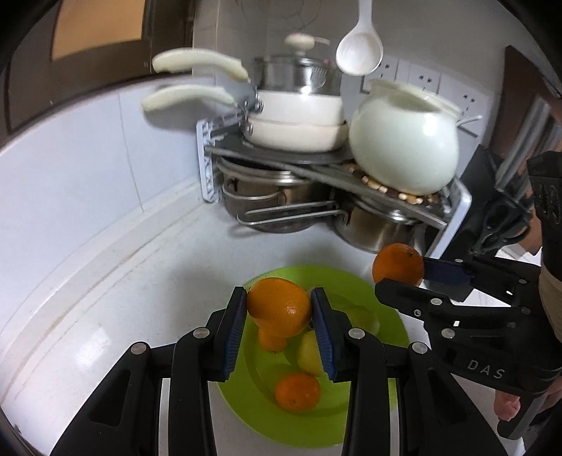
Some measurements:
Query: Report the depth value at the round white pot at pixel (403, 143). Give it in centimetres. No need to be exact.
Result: 18
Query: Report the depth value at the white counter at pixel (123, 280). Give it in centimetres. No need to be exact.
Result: 26
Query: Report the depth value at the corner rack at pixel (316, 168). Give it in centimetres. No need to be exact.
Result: 27
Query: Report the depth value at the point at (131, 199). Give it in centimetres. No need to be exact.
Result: 27
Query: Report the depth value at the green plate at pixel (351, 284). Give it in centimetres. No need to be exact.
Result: 27
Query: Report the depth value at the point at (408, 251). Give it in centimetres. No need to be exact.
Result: 13
